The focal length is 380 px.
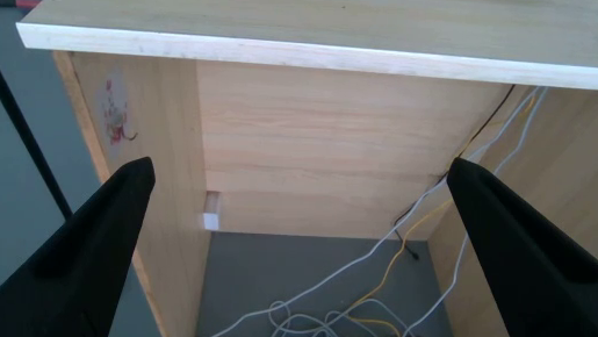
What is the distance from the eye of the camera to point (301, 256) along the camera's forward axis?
1.215 m

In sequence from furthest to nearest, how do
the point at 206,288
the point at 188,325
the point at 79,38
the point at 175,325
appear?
the point at 206,288, the point at 188,325, the point at 175,325, the point at 79,38

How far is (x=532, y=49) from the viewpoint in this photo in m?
0.319

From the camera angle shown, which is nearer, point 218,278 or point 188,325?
point 188,325

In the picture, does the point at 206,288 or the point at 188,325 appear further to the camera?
the point at 206,288

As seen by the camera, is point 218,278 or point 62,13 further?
point 218,278

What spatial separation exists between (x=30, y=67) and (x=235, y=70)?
128.8 cm

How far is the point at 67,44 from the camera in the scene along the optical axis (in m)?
0.273

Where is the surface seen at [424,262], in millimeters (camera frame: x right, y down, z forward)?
(403, 307, 1263)

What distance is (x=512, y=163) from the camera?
0.945 metres

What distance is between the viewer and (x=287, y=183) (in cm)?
110.0

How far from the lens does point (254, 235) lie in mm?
1241

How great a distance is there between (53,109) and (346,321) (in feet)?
4.404

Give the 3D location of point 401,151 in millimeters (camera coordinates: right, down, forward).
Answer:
(265, -40, 1034)

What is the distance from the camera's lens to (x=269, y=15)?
30.9cm

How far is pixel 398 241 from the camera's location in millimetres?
1295

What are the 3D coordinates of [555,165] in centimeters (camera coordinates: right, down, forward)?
(52.2, -0.4, 82.2)

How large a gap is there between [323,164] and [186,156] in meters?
0.406

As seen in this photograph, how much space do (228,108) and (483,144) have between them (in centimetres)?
64.8

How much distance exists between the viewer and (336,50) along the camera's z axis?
0.285m

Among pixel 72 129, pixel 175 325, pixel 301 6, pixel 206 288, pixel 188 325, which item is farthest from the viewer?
pixel 72 129

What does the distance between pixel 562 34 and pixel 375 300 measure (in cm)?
95.9

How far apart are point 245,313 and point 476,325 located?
0.625 metres
